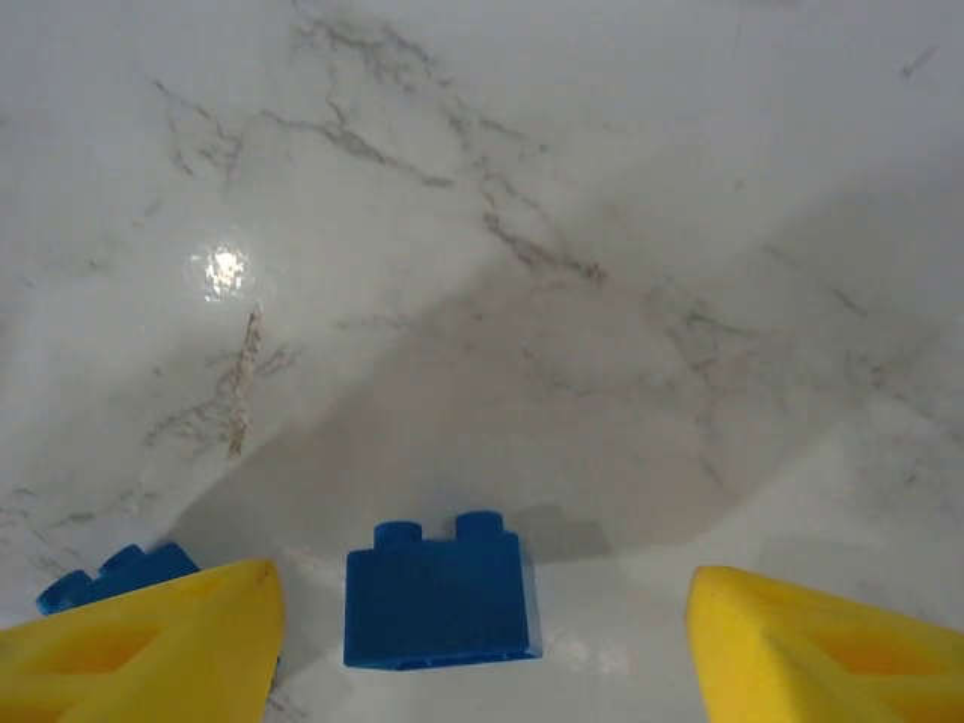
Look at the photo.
Taking the blue plastic brick located at column 430, row 603 as reference, the marble appears on the right side in the photo.
Vertical direction of the marble from the blue plastic brick located at column 430, row 603 in the frame: up
